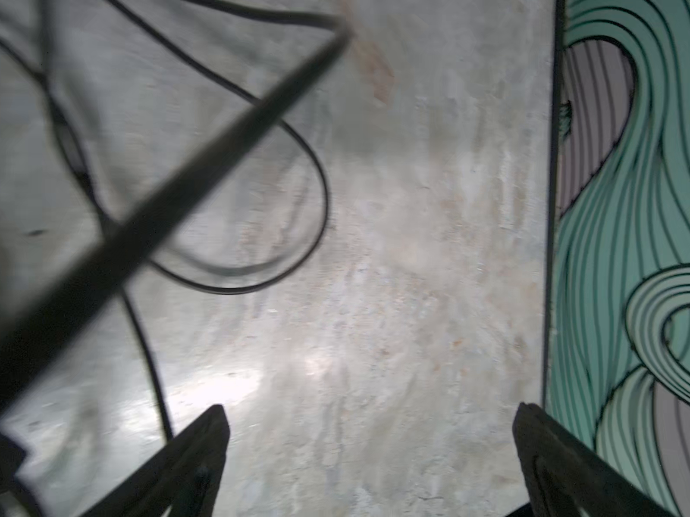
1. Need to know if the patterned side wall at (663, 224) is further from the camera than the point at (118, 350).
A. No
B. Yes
B
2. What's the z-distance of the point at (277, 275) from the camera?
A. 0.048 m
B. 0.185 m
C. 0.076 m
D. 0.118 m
B
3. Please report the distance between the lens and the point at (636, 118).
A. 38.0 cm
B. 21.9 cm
B
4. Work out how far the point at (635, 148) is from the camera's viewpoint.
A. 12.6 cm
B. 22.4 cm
B
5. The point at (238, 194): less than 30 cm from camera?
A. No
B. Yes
B
